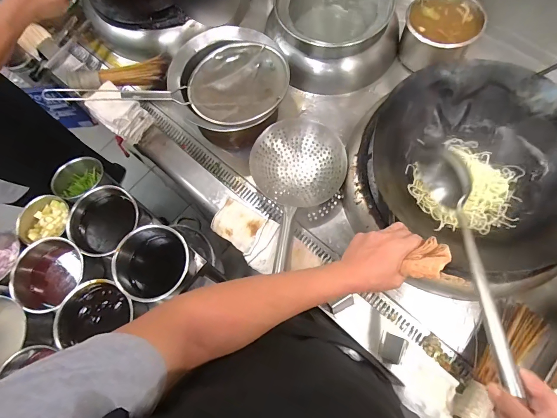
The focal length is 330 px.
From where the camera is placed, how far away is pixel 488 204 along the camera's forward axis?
2.310 feet

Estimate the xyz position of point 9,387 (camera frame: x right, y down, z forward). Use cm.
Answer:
(-15.9, 10.6, 19.2)

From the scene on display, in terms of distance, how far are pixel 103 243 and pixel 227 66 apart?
506mm

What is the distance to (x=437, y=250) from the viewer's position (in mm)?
521

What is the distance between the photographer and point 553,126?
709 mm

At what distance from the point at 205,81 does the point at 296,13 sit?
1.072ft

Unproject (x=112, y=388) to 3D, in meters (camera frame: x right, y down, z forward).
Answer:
(-0.111, 0.120, 0.219)

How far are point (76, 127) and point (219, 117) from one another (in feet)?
3.925

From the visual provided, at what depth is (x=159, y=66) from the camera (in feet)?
3.048

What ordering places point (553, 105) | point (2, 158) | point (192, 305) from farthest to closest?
point (2, 158) → point (553, 105) → point (192, 305)

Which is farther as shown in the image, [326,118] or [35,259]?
[326,118]

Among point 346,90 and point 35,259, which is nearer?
point 35,259

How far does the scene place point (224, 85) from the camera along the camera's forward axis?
0.788 meters

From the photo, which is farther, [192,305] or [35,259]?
[35,259]

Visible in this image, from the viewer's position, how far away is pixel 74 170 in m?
0.803

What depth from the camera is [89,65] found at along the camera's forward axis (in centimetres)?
96.0

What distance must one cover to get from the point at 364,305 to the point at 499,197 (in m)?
0.362

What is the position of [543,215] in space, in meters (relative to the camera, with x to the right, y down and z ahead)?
(0.523, 0.012, 0.667)

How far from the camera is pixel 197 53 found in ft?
2.614

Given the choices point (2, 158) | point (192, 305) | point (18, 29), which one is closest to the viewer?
point (192, 305)

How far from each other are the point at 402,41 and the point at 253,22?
1.571 ft

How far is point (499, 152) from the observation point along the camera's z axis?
2.489ft

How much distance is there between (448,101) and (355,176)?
25.8 centimetres
